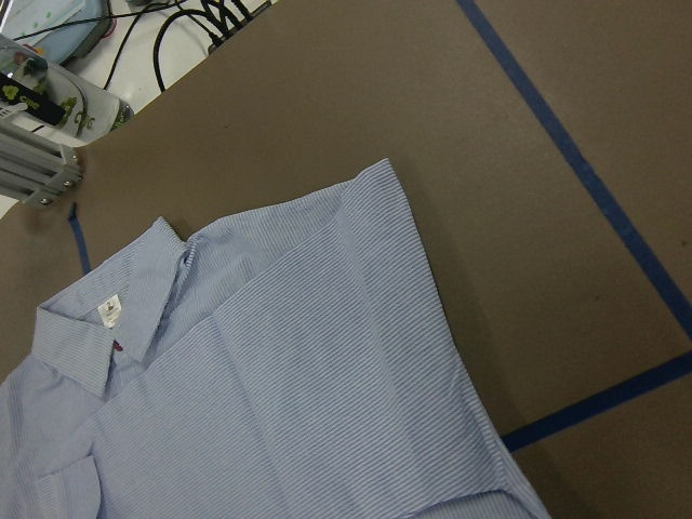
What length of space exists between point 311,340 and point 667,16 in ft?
1.019

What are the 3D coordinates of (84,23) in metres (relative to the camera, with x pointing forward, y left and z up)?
(0.676, 0.356, 0.319)

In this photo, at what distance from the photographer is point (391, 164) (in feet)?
1.200

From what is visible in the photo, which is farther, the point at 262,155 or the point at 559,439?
the point at 262,155

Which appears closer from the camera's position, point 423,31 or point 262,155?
point 423,31

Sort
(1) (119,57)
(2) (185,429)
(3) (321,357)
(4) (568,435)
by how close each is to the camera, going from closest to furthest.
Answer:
(4) (568,435), (3) (321,357), (2) (185,429), (1) (119,57)

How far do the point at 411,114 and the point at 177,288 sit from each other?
0.233m

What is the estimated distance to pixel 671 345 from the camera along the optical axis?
0.274 m

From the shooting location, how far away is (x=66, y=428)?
0.438 metres

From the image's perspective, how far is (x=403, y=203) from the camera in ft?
1.121

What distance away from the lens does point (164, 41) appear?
0.638m

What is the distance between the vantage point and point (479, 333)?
0.316 m

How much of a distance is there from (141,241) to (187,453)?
187mm

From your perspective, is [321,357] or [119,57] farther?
[119,57]

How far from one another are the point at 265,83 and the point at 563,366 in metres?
0.322

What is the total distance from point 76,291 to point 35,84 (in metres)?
0.231

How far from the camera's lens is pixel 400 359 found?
31.6cm

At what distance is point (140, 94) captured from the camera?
2.100 ft

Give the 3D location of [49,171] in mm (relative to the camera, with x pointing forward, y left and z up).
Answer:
(474, 283, 82)

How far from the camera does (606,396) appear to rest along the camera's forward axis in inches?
11.07

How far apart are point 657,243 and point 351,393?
207mm

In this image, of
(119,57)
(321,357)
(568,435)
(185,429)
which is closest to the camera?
(568,435)

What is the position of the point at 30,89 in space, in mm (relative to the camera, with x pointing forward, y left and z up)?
(518, 329, 176)
